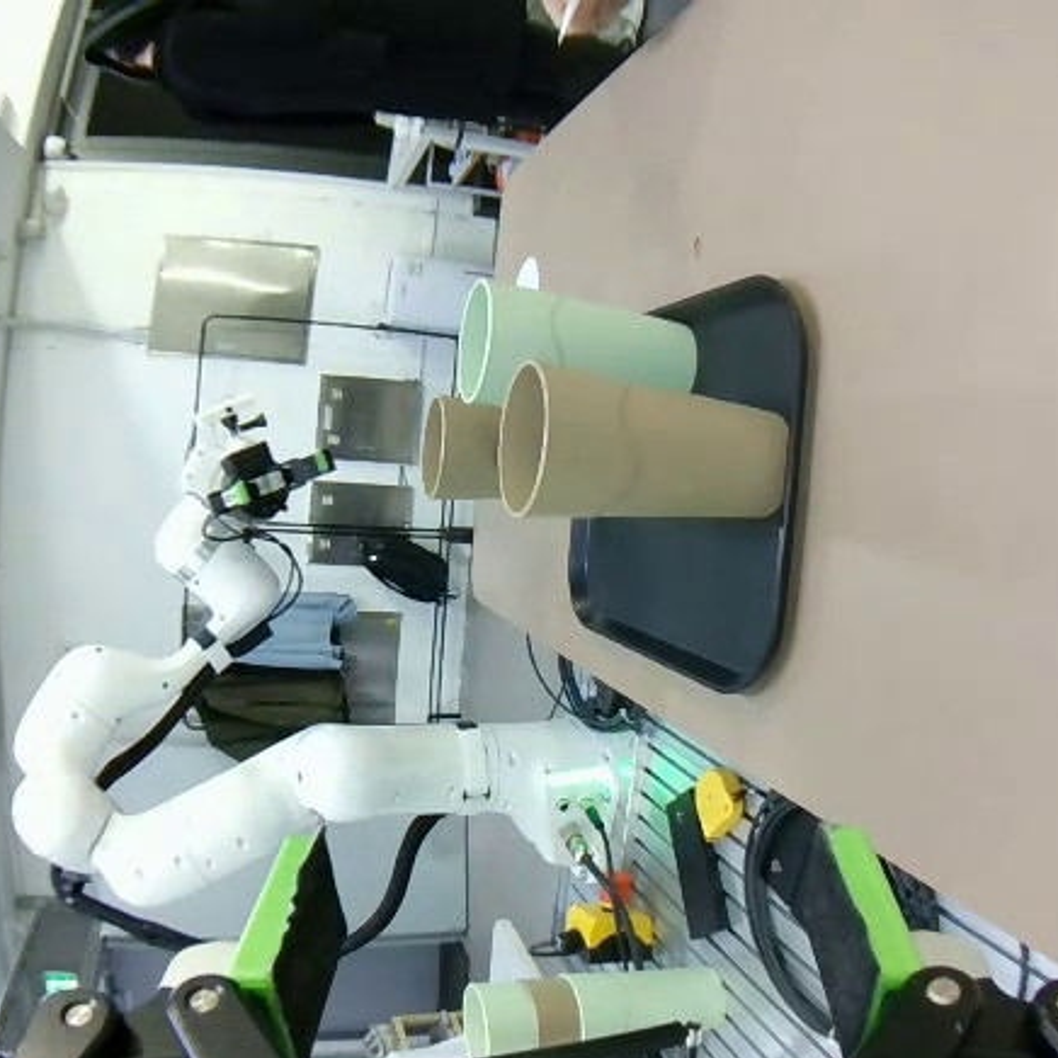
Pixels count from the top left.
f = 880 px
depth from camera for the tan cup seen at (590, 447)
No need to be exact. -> Roughly 44 cm from the viewpoint.
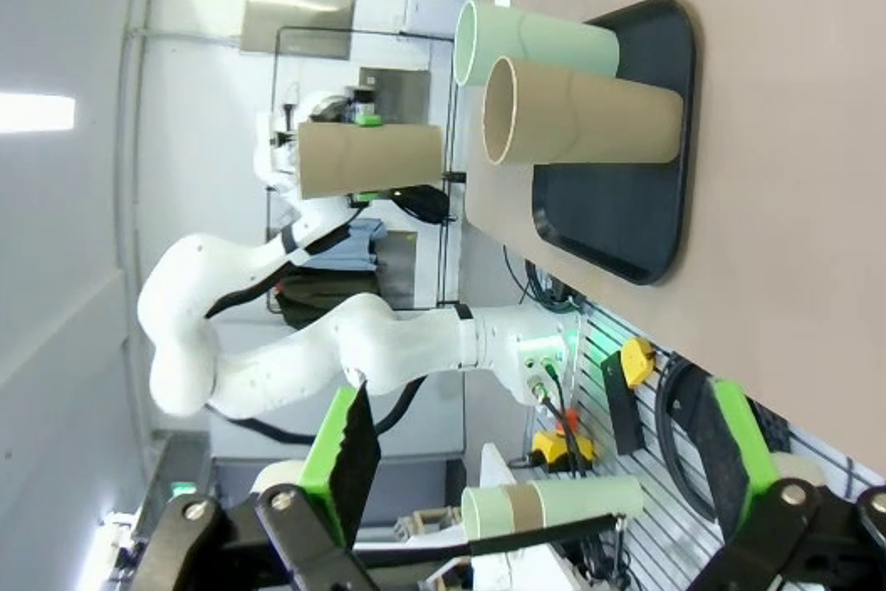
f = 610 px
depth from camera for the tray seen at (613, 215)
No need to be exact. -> Roughly 62 cm from the viewpoint.
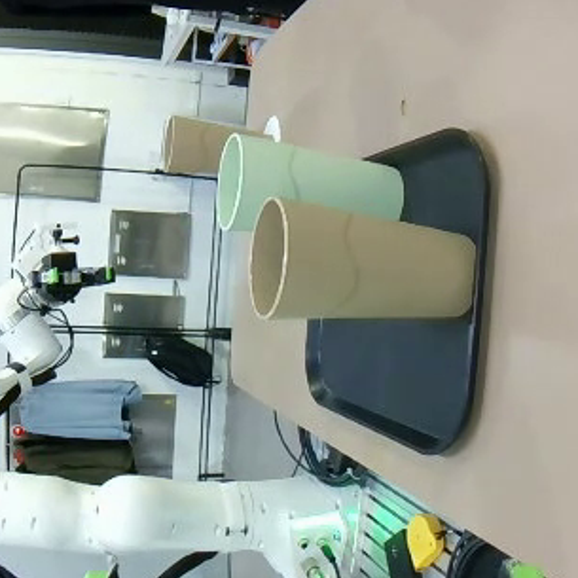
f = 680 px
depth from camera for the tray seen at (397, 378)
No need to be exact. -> Roughly 62 cm from the viewpoint.
